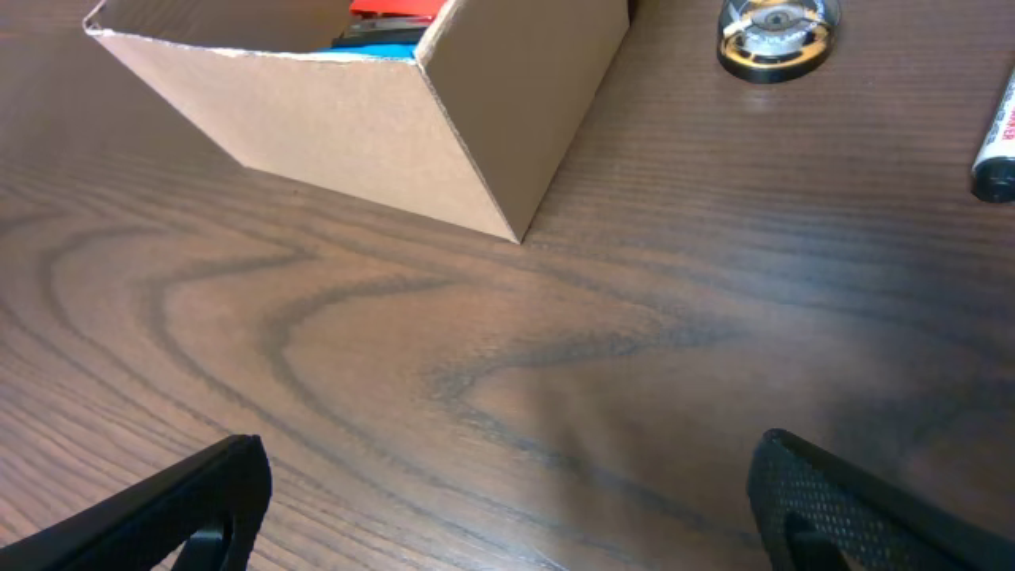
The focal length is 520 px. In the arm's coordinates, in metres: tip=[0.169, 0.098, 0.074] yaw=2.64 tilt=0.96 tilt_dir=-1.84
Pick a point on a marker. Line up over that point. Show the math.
Marker: at (995, 160)
Where the gripper would land: (586, 511)
Offset right in the picture ≈ 0.143 m
Offset up in the picture ≈ 0.100 m
Picture right, in the arm's axes = (cos(yaw), sin(yaw)) = (cos(2.64), sin(2.64)) = (-0.877, 0.481)
Picture up, in the arm's axes = (-sin(yaw), cos(yaw)) = (-0.481, -0.877)
Move = offset right · picture right + offset up · picture up = 0.143 · (-0.877, 0.481) + 0.100 · (-0.481, -0.877) = (-0.174, -0.019) m
Target = tip + move = (0.169, 0.098) + (-0.174, -0.019) = (-0.005, 0.079) m
Length of the move = √((-0.174)² + (-0.019)²) = 0.175 m
Already lined up (within 0.02 m)? 0.175 ≥ 0.02, so no
